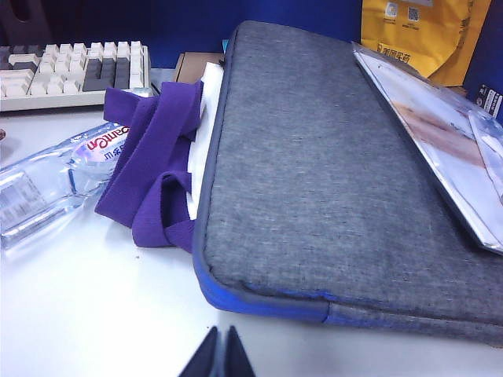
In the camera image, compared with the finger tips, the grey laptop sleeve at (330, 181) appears higher.
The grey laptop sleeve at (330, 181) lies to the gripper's right.
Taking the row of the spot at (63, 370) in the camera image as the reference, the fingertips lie above it.
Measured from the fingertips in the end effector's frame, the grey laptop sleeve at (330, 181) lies 2.4 inches to the right, 2.0 inches down and 6.5 inches forward.
